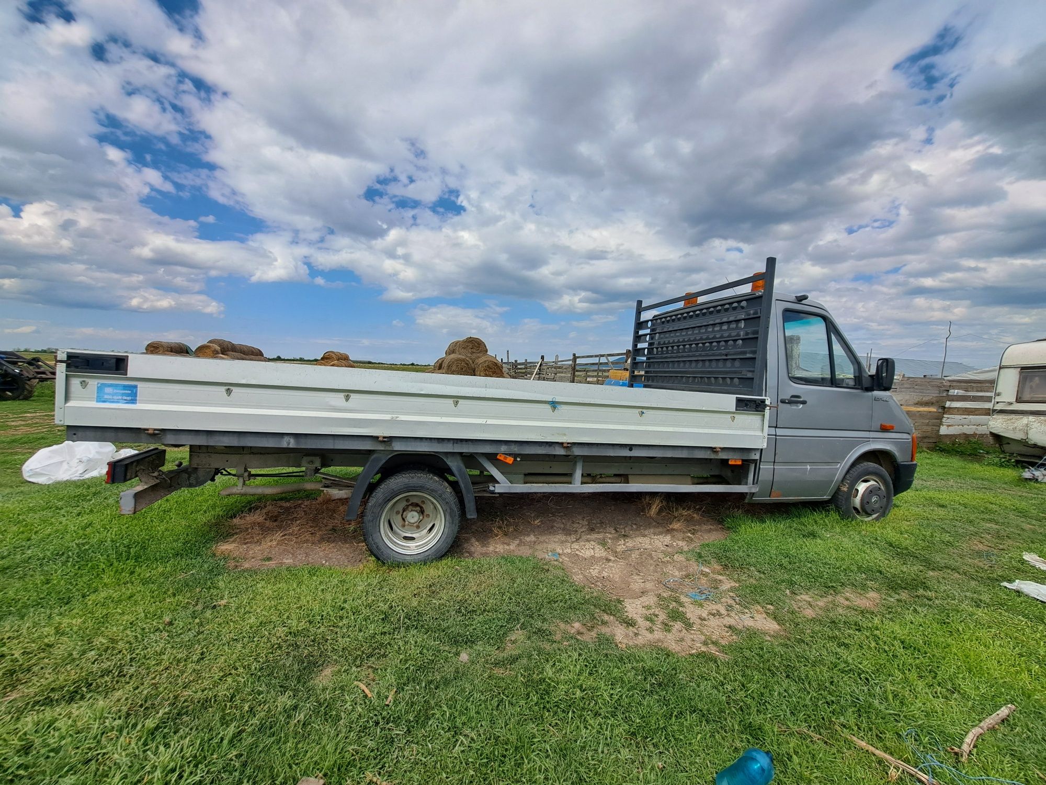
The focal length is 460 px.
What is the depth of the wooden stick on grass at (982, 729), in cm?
223.0
